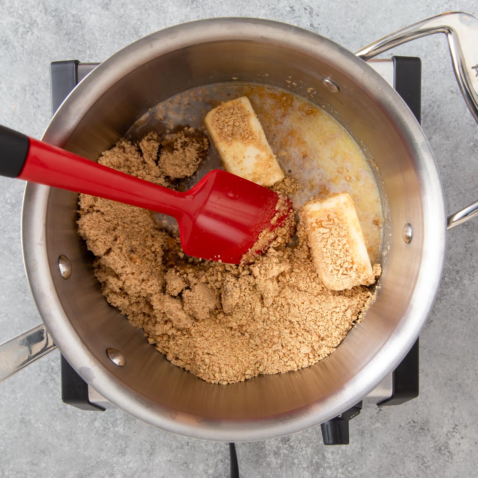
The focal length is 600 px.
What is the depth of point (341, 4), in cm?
42.3
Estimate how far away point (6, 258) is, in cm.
43.6
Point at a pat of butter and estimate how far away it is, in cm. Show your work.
Location: (337, 241)
Edge pixels: (323, 200), (351, 287)
Size in the image = sqrt((351 - 323)^2 + (287 - 200)^2) = 91 px
Real size: about 5.9 cm
Distance from the camera = focal length * real size / size in the image = 600 * 5.9 / 91 = 38.9 cm
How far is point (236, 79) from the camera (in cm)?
40.4
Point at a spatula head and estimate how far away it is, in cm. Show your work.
Location: (228, 217)
Edge pixels: (181, 236), (286, 198)
Size in the image = sqrt((286 - 181)^2 + (236 - 198)^2) = 112 px
Real size: about 7.0 cm
Distance from the camera = focal length * real size / size in the image = 600 * 7.0 / 112 = 37.5 cm
